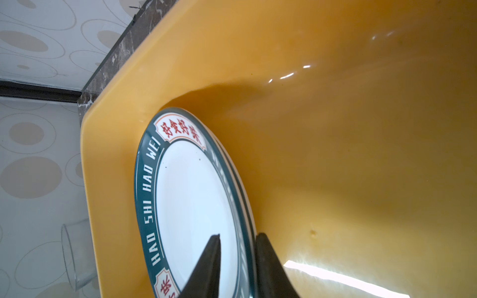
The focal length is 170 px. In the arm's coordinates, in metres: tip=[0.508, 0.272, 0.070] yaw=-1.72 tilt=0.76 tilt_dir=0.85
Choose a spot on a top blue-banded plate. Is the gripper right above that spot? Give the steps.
Top blue-banded plate: pixel (189, 191)
Where the gripper would land: (273, 213)
Gap right in the image ≈ -0.082 m
Gap up in the image ≈ 0.003 m
Image right, in the arm's axes = (cos(yaw), sin(yaw)) = (cos(-1.72), sin(-1.72)) = (-0.149, -0.989)
Image up, in the arm's axes = (-sin(yaw), cos(yaw)) = (0.989, -0.149)
Move = gap right * image right + gap up * image up = -0.082 * (-0.149, -0.989) + 0.003 * (0.989, -0.149) = (0.015, 0.081) m
Goal = tip + move = (0.508, 0.272) + (0.015, 0.081) = (0.523, 0.353) m
Length of the move = sqrt(0.015^2 + 0.081^2) = 0.082 m
Lined up (within 0.02 m)? 0.082 >= 0.02, so no
